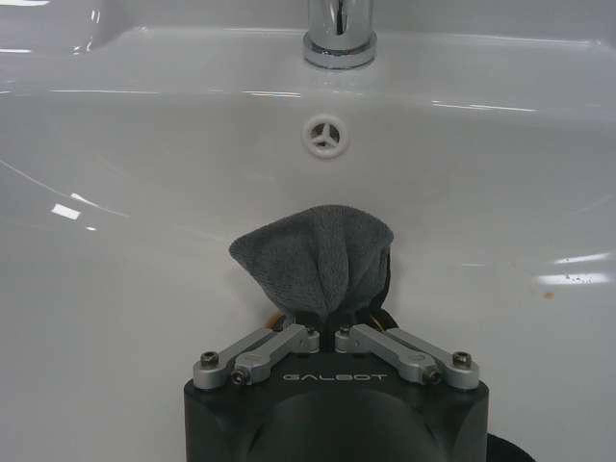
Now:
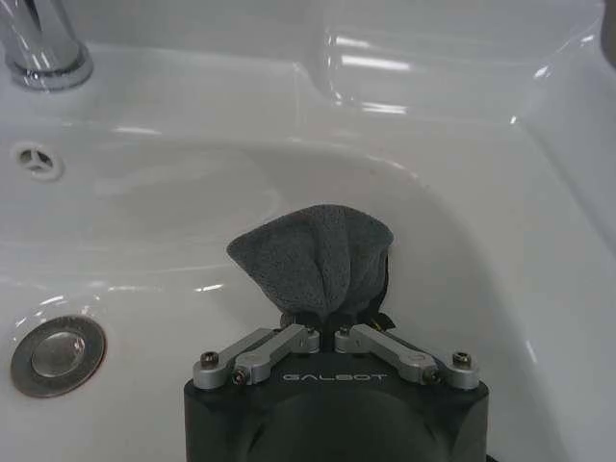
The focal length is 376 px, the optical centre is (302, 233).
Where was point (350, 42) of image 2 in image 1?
out of view
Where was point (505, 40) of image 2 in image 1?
out of view
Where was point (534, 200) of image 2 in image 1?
out of view
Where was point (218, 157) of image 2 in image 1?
[523, 134]
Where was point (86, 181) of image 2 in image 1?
[367, 159]
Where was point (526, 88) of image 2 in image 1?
out of view
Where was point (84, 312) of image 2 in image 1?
hidden
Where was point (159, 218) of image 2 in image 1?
[433, 206]
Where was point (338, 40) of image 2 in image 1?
out of view
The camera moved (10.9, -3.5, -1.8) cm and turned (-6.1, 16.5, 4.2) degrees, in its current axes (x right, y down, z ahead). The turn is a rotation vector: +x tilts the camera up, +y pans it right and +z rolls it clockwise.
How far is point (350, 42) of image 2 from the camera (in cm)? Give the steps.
Same point in image 1: out of view, so can't triangulate
Estimated depth ≈ 26.7 cm
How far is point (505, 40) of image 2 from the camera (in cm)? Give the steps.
Same point in image 1: out of view, so can't triangulate
Estimated depth ≈ 27.2 cm
